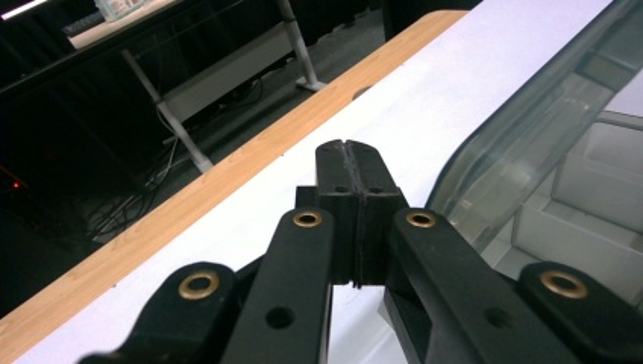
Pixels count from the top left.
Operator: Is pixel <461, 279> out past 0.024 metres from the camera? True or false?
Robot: True.
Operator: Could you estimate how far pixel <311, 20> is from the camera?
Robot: Somewhere near 218.6 centimetres.
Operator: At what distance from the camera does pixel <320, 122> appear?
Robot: Pixel <320, 122> sits about 42.4 centimetres away.
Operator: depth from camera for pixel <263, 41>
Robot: 173.3 centimetres, roughly.
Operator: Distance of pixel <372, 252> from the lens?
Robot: About 8.8 centimetres.
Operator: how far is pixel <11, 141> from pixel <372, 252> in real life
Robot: Somewhere around 187.6 centimetres.
